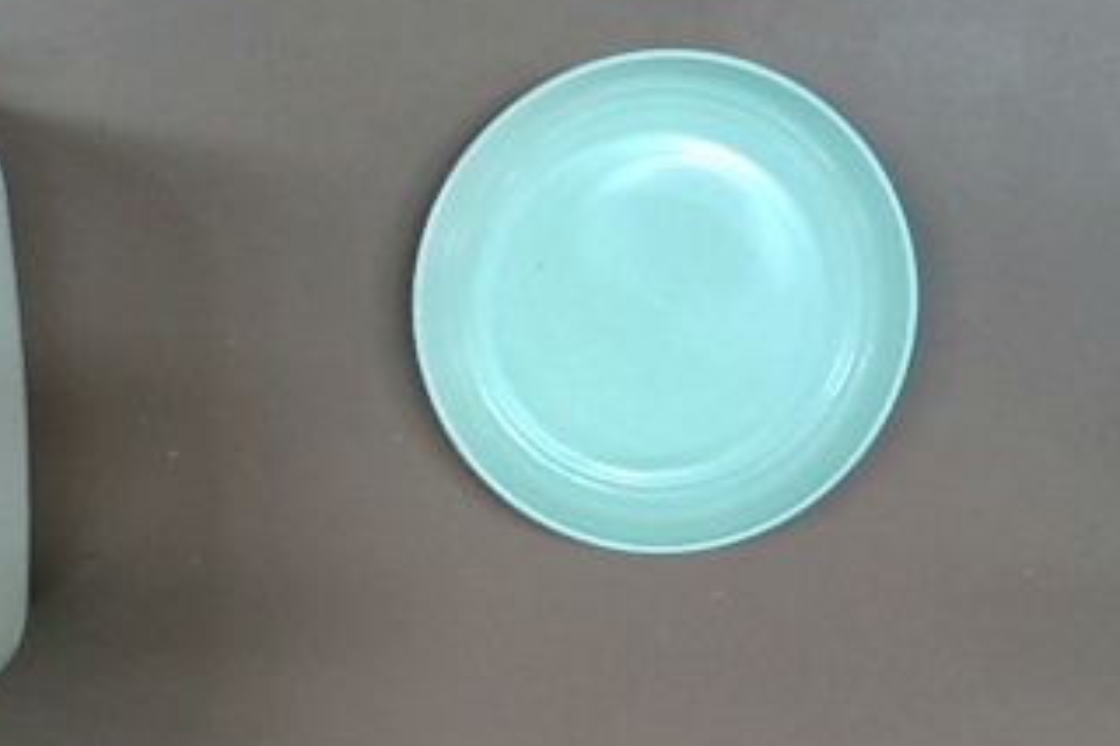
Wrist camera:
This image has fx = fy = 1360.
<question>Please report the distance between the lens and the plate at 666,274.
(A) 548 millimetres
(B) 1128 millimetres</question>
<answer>(A) 548 millimetres</answer>
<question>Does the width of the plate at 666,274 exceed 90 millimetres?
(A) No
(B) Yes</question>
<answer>(B) Yes</answer>
